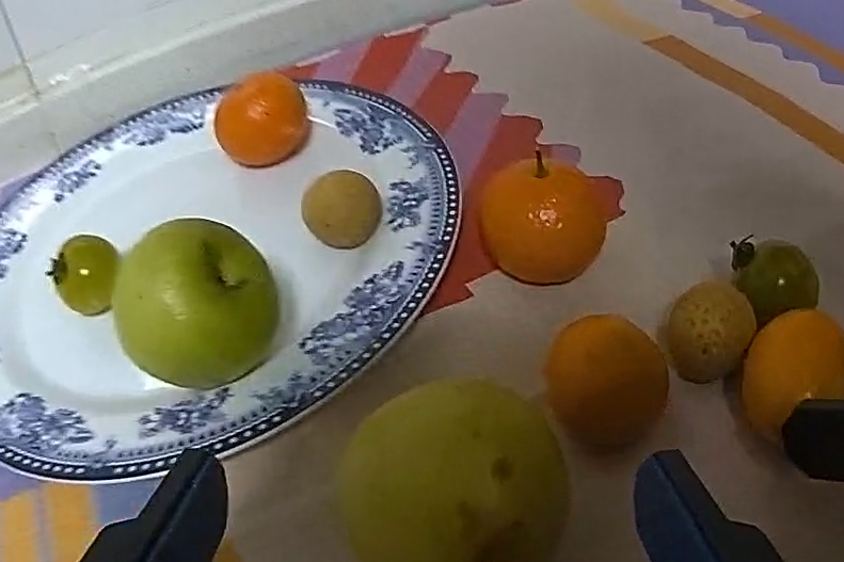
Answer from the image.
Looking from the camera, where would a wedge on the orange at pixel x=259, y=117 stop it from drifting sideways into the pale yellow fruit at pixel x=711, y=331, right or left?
Right.
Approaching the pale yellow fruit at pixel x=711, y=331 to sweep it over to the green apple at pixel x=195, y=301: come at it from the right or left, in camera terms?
Right.
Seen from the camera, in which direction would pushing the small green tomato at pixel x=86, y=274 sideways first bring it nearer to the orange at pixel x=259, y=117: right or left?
Right.
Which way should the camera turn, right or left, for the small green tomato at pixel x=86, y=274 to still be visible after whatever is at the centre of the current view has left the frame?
Left.
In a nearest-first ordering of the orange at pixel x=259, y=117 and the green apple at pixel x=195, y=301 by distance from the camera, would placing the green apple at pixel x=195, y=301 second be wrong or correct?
Wrong.
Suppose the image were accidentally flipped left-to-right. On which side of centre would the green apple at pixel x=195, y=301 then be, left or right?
Right.
